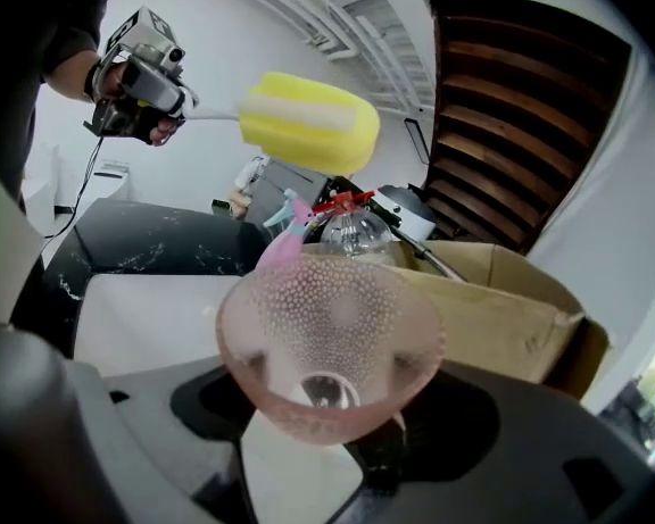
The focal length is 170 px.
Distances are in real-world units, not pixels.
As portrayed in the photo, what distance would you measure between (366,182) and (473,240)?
227.3 cm

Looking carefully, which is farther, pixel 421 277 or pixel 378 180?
pixel 378 180

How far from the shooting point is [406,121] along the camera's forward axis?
6.083 ft

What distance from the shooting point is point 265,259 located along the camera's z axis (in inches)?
12.49

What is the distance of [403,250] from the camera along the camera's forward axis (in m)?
0.71

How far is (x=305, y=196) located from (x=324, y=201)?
0.07 metres

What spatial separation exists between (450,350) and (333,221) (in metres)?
0.46

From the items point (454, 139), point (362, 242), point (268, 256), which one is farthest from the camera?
point (454, 139)

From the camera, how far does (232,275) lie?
347 mm

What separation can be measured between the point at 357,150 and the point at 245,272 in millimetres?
359

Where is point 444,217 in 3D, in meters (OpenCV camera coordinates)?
(1.448, -0.565, 1.849)

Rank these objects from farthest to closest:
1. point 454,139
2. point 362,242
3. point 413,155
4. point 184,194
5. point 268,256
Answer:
1. point 413,155
2. point 184,194
3. point 454,139
4. point 362,242
5. point 268,256

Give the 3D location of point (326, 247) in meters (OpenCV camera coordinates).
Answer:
(-0.002, -0.048, 0.547)

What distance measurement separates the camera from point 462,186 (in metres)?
1.42

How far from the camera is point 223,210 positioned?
1.67 m

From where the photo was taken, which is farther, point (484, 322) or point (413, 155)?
point (413, 155)

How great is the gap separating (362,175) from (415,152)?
1.18 metres

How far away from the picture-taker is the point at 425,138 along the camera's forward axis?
2.07 meters

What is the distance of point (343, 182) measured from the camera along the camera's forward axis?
1.783 feet

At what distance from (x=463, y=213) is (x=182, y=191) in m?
3.06

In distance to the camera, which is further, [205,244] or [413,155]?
[413,155]

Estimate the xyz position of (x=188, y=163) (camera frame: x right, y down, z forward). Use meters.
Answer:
(-1.355, -0.968, 1.272)

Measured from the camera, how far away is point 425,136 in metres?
2.06
